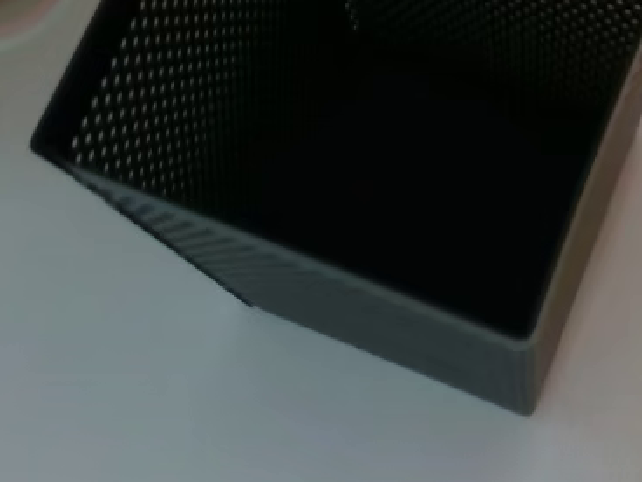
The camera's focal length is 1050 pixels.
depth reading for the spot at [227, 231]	141 mm
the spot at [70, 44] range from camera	274 mm
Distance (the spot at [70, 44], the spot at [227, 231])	151 mm
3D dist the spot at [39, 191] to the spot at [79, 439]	61 mm
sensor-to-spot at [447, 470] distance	229 mm
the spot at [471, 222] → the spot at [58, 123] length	117 mm
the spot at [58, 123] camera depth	147 mm
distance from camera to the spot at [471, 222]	240 mm
